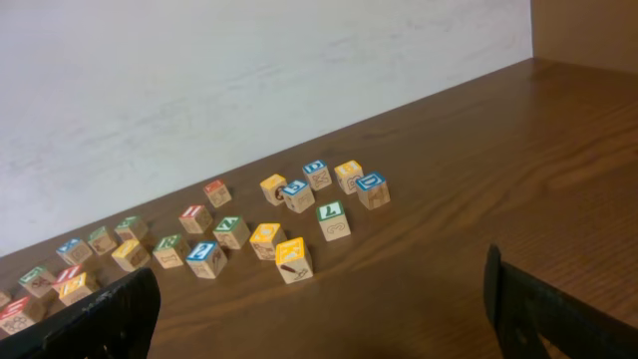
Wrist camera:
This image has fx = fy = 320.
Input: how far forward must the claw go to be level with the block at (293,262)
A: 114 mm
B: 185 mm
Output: B
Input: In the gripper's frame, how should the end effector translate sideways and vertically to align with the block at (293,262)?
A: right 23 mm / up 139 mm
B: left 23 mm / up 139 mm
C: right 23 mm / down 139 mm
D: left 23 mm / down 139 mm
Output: D
